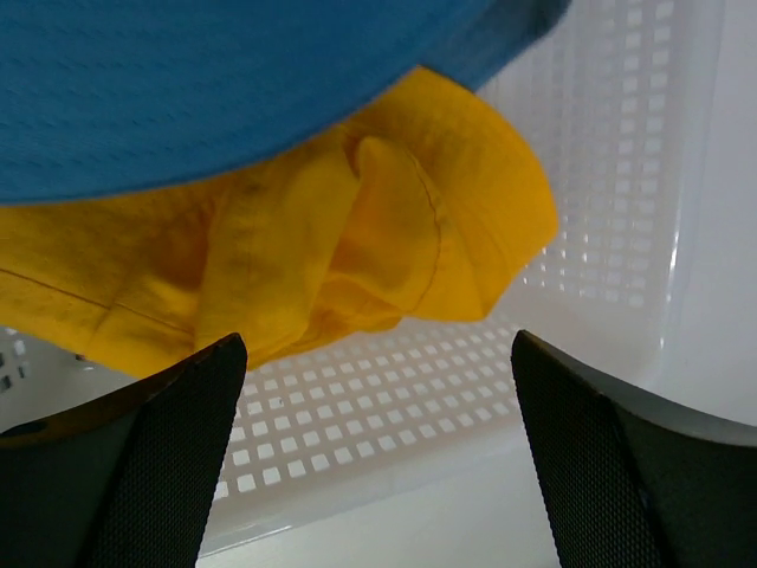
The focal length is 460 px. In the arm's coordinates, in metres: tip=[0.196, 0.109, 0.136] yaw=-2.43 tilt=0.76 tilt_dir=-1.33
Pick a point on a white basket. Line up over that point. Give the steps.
White basket: at (353, 423)
Spot straight below the gripper: (324, 300)
Error right in the picture ~ 0.011 m
Error up in the picture ~ -0.062 m
Picture right, in the arm's axes = (cos(yaw), sin(yaw)) = (cos(-2.43), sin(-2.43)) = (-0.757, -0.653)
Picture up, in the arm's axes = (-sin(yaw), cos(yaw)) = (0.653, -0.757)
Move = error right * picture right + error up * picture up = 0.011 * (-0.757, -0.653) + (-0.062) * (0.653, -0.757) = (-0.049, 0.040) m
Goal = tip + move = (0.196, 0.109) + (-0.049, 0.040) = (0.147, 0.149) m
Length of the move = sqrt((-0.049)**2 + 0.040**2) = 0.063 m
Lined up before moving (within 0.02 m)? 0.063 >= 0.02, so no
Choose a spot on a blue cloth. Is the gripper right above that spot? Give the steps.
Blue cloth: at (130, 95)
Spot straight below the gripper: (324, 300)
Error right in the picture ~ -0.061 m
Error up in the picture ~ 0.067 m
Picture right, in the arm's axes = (cos(yaw), sin(yaw)) = (cos(-2.43), sin(-2.43)) = (-0.757, -0.653)
Picture up, in the arm's axes = (-sin(yaw), cos(yaw)) = (0.653, -0.757)
Move = error right * picture right + error up * picture up = -0.061 * (-0.757, -0.653) + 0.067 * (0.653, -0.757) = (0.090, -0.011) m
Goal = tip + move = (0.196, 0.109) + (0.090, -0.011) = (0.286, 0.098) m
Length of the move = sqrt(0.090**2 + (-0.011)**2) = 0.091 m
Lined up (within 0.02 m)? 0.091 >= 0.02, so no
